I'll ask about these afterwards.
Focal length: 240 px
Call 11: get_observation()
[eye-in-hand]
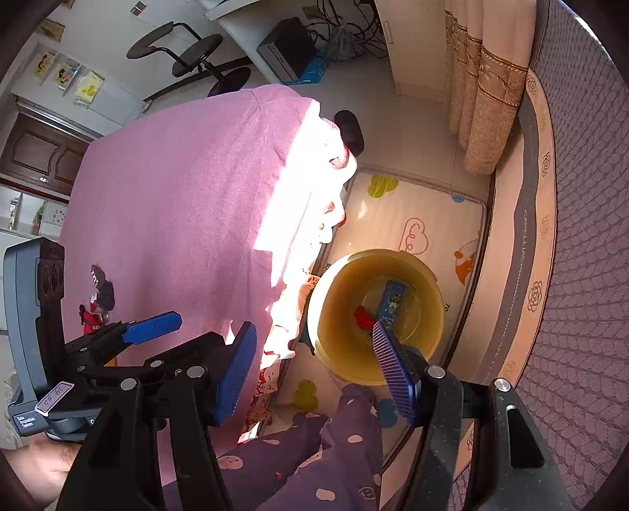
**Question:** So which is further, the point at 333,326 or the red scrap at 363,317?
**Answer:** The red scrap at 363,317

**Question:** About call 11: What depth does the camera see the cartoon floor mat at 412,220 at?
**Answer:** 71.9 cm

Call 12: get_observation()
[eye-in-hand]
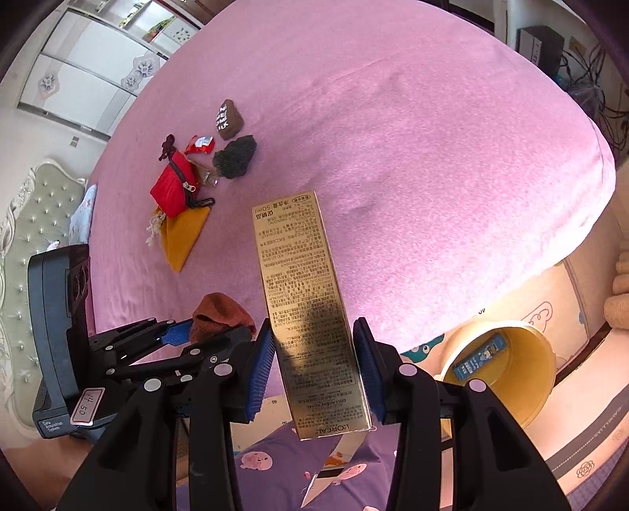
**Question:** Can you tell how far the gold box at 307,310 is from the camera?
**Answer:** 10.7 cm

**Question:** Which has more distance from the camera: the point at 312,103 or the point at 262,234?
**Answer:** The point at 312,103

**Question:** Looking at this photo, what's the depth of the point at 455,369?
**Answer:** 55.6 cm

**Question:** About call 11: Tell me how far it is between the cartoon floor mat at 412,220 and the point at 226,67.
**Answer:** 180.6 cm

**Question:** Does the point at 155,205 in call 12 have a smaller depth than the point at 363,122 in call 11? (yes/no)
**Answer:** Yes

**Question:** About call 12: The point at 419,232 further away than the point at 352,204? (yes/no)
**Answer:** No

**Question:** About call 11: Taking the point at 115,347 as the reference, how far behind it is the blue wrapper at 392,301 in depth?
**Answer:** 54.0 cm

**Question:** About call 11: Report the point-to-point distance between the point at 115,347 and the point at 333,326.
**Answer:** 52.2 cm

